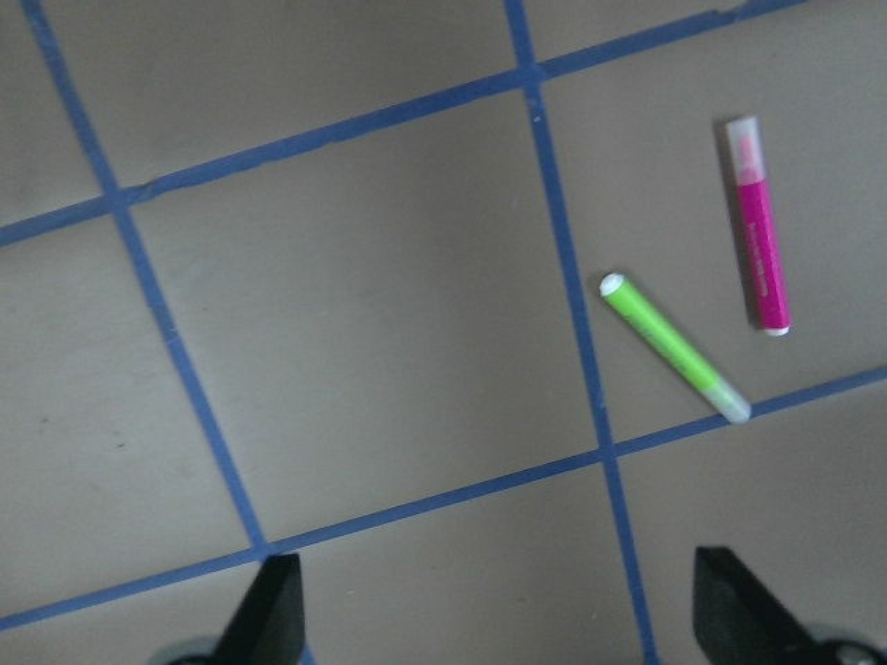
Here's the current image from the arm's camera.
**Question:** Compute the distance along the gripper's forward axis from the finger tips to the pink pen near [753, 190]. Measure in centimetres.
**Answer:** In the pointing direction, the distance still to close between the jaws and the pink pen near [753, 190] is 20.1 cm.

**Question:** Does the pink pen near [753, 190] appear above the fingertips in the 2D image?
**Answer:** Yes.

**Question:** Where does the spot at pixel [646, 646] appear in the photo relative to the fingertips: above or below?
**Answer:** In the photo, the spot at pixel [646, 646] is below the fingertips.

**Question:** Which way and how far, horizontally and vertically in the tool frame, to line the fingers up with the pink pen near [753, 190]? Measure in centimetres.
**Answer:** The alignment correction needed for the pink pen near [753, 190] in the gripper frame is 15.3 cm right and 11.3 cm up.

